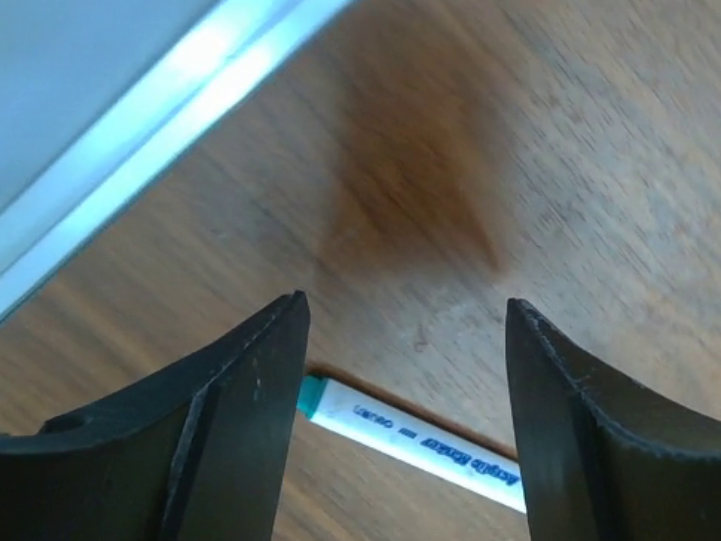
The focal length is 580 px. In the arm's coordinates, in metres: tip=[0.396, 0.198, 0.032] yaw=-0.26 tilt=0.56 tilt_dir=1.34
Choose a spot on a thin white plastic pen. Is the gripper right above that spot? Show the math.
Thin white plastic pen: pixel (329, 403)
Going straight down, the gripper lands at: (407, 284)
Error right in the picture ≈ -0.023 m
Error up in the picture ≈ -0.036 m
Picture right, in the arm's axes = (cos(yaw), sin(yaw)) = (cos(-0.26), sin(-0.26)) = (0.966, -0.257)
Picture up, in the arm's axes = (-sin(yaw), cos(yaw)) = (0.257, 0.966)
Move = error right × picture right + error up × picture up = -0.023 × (0.966, -0.257) + (-0.036) × (0.257, 0.966) = (-0.031, -0.029) m
New position = tip + move = (0.396, 0.198) + (-0.031, -0.029) = (0.365, 0.169) m
Distance to move = √((-0.031)² + (-0.029)²) = 0.042 m
Lined up (within 0.02 m)? 0.042 ≥ 0.02, so no
